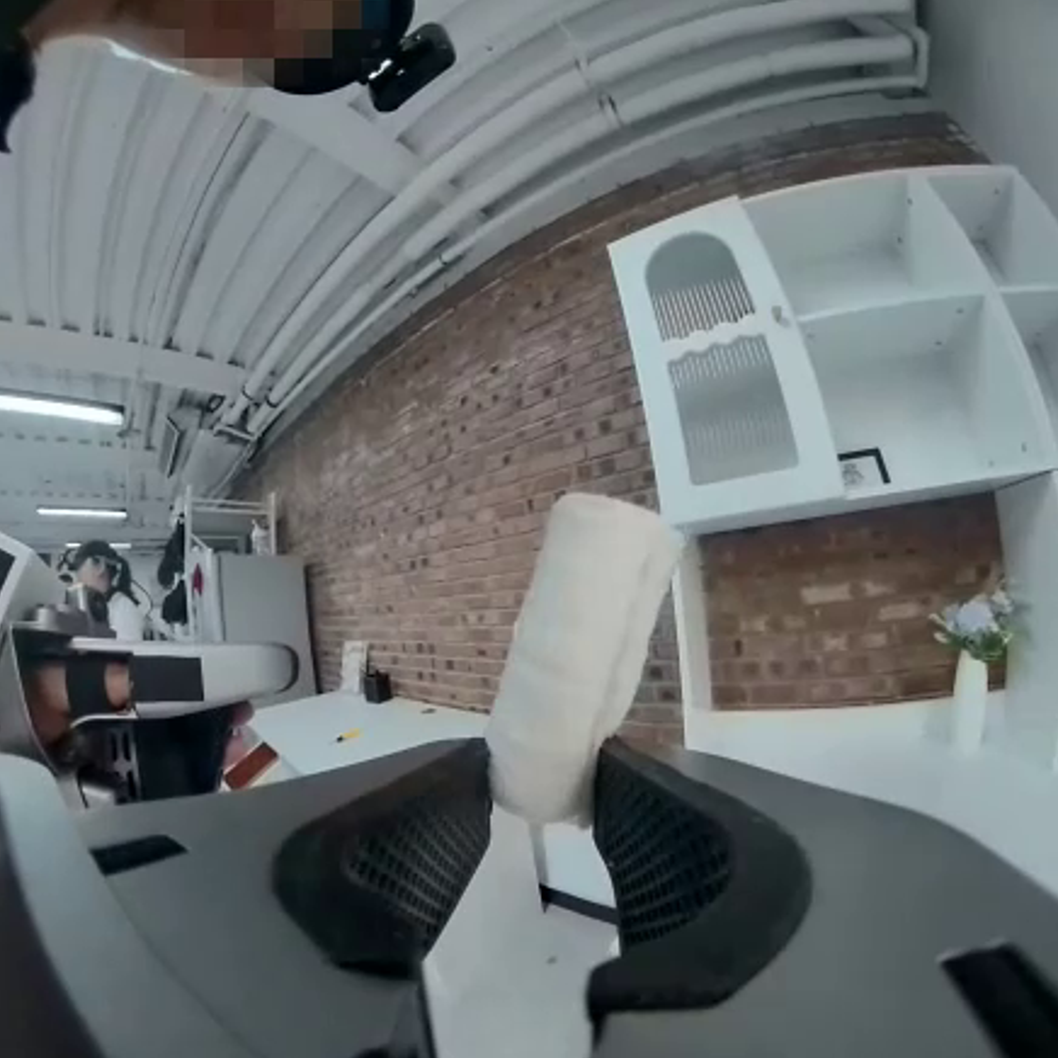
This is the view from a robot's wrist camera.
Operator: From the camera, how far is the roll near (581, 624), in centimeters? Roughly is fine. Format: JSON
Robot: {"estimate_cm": 10}
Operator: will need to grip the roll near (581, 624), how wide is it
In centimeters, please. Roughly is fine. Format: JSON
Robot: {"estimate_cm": 4}
